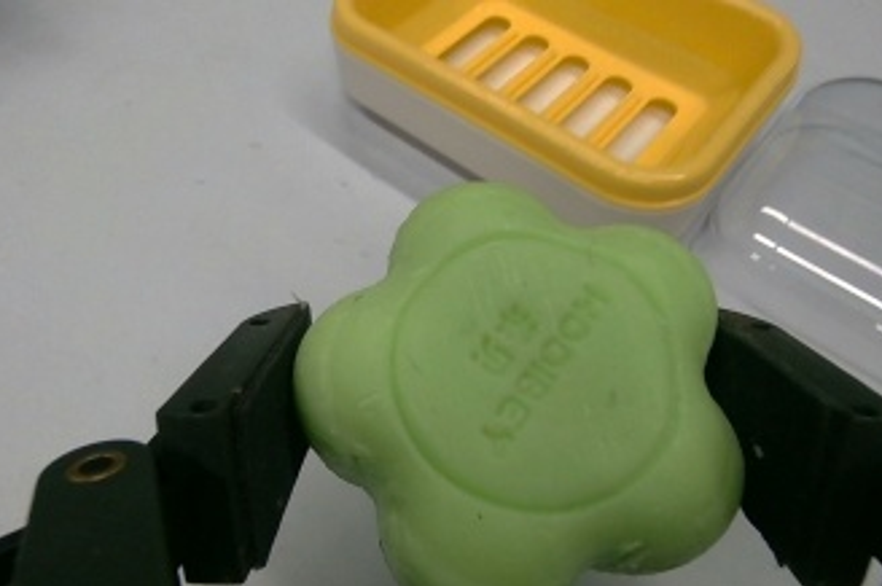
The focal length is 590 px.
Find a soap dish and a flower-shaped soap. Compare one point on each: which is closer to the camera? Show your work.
Soap dish: pixel (595, 100), depth ≈ 20.0 cm
Flower-shaped soap: pixel (504, 401), depth ≈ 6.9 cm
Compare the depths: 6.9 < 20.0
Closer to the camera: flower-shaped soap
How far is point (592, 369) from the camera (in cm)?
7.0
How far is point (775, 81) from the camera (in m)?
0.163
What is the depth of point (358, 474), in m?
0.073
